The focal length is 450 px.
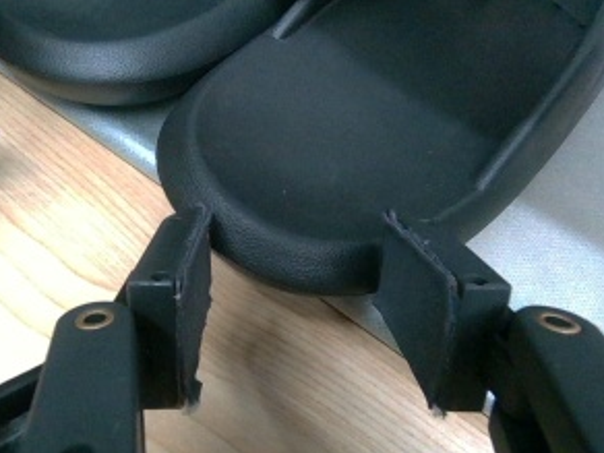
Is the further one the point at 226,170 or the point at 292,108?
the point at 292,108

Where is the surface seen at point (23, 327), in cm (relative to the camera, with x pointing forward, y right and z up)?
(11.3, -7.5, -2.7)

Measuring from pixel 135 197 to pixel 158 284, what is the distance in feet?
0.280

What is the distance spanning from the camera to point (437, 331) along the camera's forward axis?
76mm

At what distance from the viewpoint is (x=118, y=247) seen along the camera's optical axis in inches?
5.19

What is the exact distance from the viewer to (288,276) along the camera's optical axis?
0.095m

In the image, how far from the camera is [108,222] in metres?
0.135

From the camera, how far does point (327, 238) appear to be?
0.096 metres

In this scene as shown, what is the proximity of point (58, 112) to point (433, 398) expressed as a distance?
0.147 metres

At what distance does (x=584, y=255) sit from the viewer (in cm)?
17.2

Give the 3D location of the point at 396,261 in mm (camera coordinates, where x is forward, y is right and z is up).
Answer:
(90, 18, -7)

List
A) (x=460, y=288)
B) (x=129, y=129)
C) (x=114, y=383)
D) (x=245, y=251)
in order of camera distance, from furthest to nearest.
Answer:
(x=129, y=129)
(x=245, y=251)
(x=460, y=288)
(x=114, y=383)

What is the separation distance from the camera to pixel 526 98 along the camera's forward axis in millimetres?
139

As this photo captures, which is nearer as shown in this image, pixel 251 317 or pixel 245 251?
pixel 245 251

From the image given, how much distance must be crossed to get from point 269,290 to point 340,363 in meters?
0.029

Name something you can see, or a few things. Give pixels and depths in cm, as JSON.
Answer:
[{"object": "grey mat", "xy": [598, 226], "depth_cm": 18.1}]

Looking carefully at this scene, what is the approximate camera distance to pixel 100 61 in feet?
0.410
